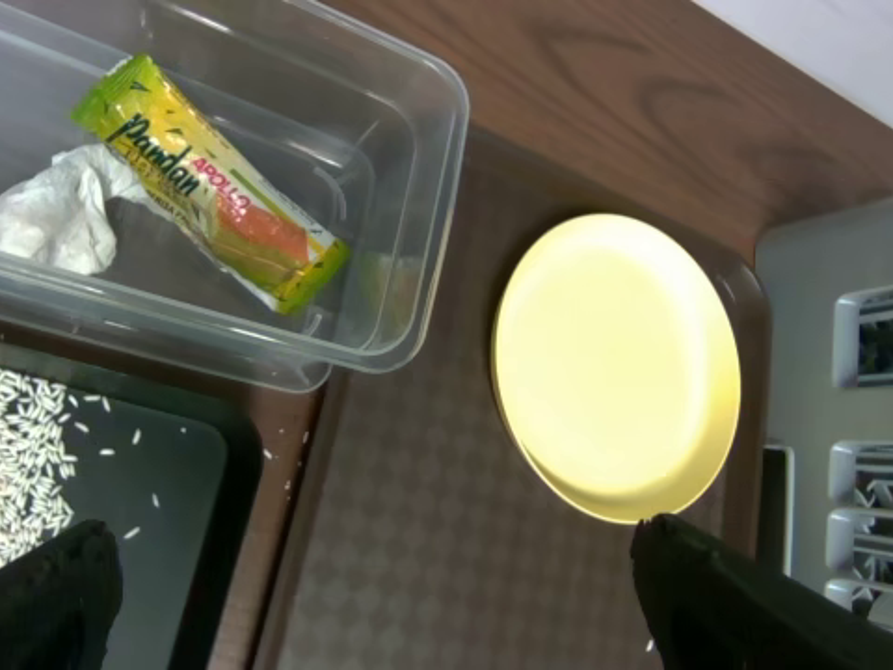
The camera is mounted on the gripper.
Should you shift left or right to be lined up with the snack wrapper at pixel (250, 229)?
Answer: left
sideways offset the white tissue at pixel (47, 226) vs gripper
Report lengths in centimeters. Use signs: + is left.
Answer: 13.4
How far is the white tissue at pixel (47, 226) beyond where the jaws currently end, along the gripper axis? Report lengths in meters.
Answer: 0.170
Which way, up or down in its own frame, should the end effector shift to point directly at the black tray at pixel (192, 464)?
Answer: down
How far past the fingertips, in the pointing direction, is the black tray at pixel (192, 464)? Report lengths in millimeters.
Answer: 160
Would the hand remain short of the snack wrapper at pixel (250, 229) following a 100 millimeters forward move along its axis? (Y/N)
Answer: Y
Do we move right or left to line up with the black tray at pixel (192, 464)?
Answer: left
